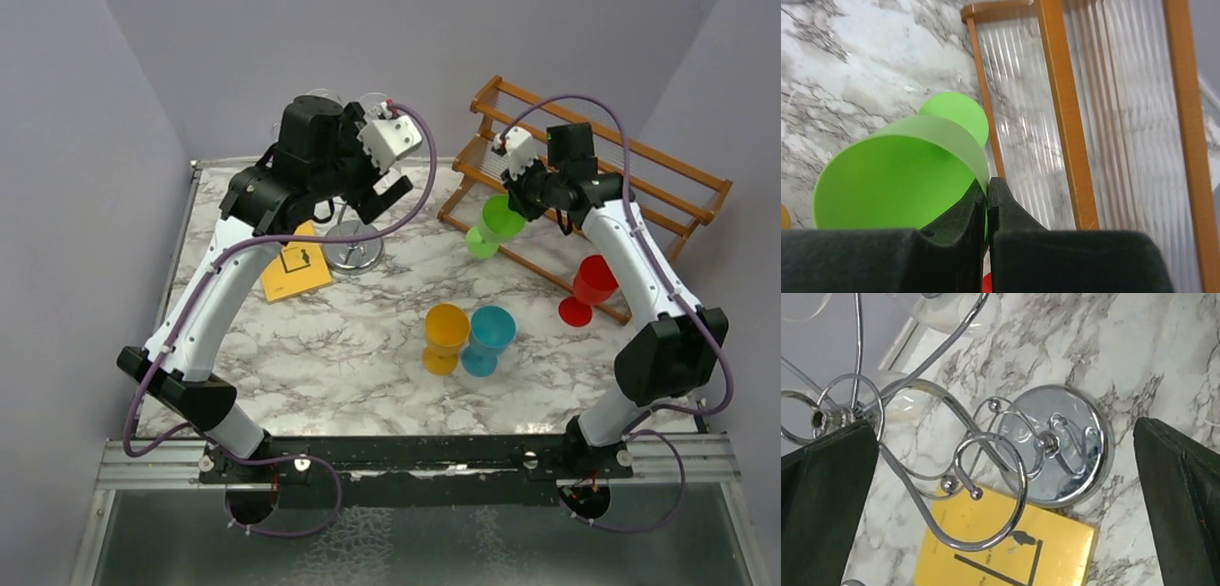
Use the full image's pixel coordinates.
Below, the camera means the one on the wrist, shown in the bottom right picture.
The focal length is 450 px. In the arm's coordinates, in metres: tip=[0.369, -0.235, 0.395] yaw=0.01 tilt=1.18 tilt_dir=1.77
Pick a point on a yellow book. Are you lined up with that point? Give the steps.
Yellow book: pixel (1005, 566)
Going straight down, the gripper lands at: (1165, 473)
Gap right in the picture ≈ -0.190 m
Gap up in the picture ≈ -0.103 m
Picture right, in the arm's axes = (cos(yaw), sin(yaw)) = (cos(0.01), sin(0.01)) = (1.000, 0.010)
Picture up, in the arm's axes = (-sin(yaw), cos(yaw)) = (-0.010, 1.000)
Move = gap right × picture right + gap up × picture up = -0.190 × (1.000, 0.010) + (-0.103) × (-0.010, 1.000) = (-0.189, -0.105) m
Target = tip + move = (0.369, -0.235) + (-0.189, -0.105) = (0.180, -0.340) m
Distance to move = √((-0.189)² + (-0.105)²) = 0.216 m
Lined up (within 0.02 m)? 0.216 ≥ 0.02, so no
